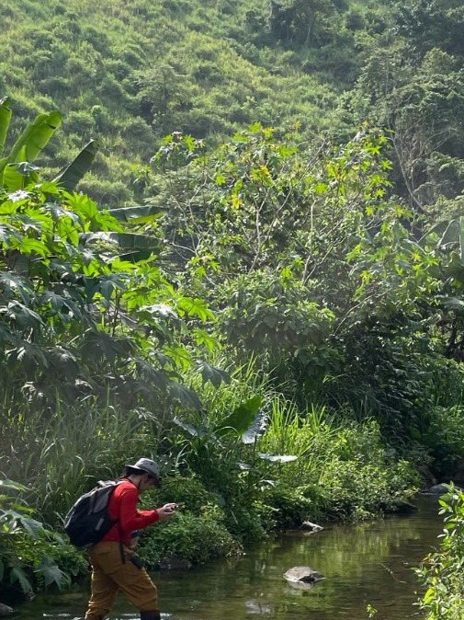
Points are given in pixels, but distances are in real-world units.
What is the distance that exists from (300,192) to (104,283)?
9.32 meters

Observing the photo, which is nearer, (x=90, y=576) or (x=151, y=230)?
(x=90, y=576)

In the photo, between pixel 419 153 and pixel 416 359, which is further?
pixel 419 153

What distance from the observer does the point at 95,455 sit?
11.0m

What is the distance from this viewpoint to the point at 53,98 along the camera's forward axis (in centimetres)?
4656

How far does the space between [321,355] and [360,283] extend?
1.71m

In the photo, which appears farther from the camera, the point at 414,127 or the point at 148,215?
the point at 414,127

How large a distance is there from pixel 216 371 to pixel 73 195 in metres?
3.02

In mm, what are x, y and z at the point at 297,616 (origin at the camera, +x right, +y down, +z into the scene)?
(590, 2763, 9080)

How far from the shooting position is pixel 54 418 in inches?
433

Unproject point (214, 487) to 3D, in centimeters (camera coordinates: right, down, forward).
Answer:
(-21, 220, 1257)

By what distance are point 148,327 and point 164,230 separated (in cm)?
1429

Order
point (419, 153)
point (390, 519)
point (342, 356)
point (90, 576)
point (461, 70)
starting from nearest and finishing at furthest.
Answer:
point (90, 576) < point (390, 519) < point (342, 356) < point (419, 153) < point (461, 70)

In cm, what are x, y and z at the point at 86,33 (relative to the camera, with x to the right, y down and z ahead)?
(-766, -1461, 5425)

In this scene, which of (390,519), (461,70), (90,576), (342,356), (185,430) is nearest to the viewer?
(90,576)

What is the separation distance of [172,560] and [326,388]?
25.8 ft

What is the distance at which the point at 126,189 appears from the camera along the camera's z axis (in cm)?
3925

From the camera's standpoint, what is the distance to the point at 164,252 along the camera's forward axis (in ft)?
45.9

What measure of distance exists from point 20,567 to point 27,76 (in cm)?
4118

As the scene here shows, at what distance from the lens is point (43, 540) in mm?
9279

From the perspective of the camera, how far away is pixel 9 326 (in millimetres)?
9744

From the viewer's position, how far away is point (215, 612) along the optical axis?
30.1 feet

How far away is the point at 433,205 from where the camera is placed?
32.8m
